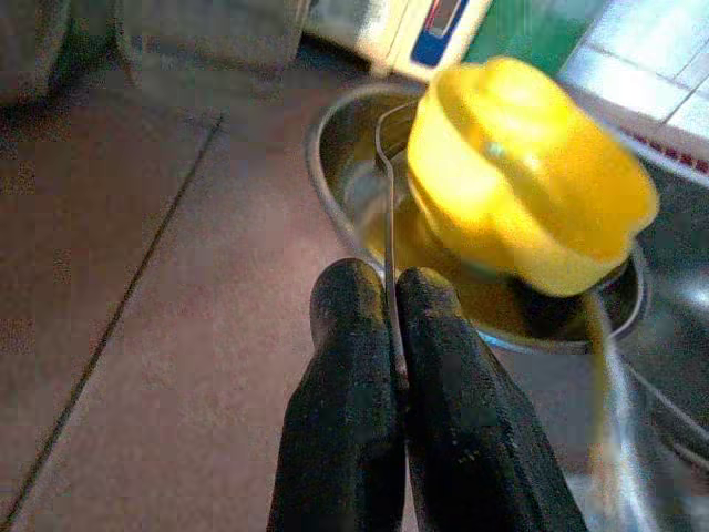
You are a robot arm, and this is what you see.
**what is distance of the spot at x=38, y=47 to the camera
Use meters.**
0.157 meters.

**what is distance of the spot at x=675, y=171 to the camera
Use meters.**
0.414 meters.

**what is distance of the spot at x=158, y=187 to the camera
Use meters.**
0.182 meters.

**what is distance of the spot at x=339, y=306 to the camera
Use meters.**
0.082 meters.

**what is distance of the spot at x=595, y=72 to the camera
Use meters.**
0.441 meters.

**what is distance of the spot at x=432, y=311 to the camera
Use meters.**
0.081 meters.

